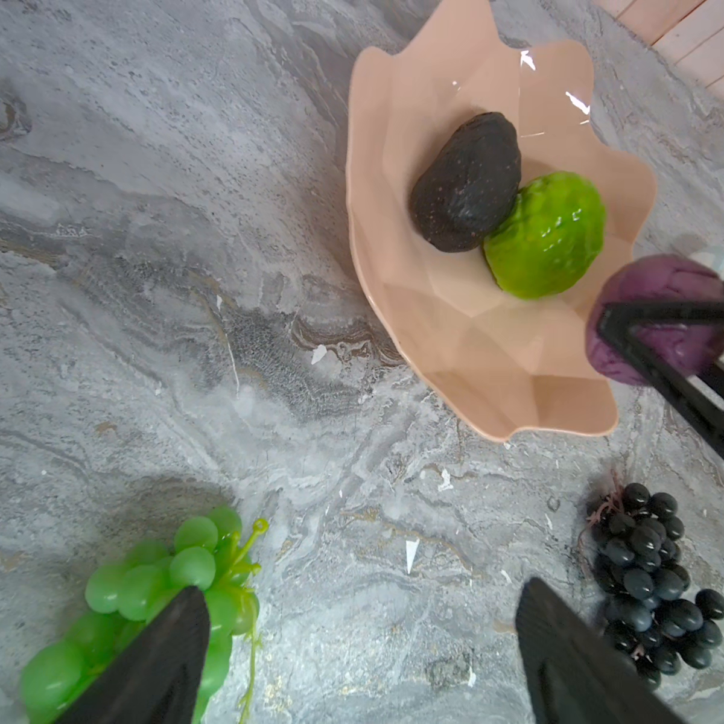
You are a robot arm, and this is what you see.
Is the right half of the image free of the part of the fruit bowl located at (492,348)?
no

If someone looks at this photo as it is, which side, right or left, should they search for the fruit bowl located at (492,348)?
right

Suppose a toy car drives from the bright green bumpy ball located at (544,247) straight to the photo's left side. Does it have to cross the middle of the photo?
yes

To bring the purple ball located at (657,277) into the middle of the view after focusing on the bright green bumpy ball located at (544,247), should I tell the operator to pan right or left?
right

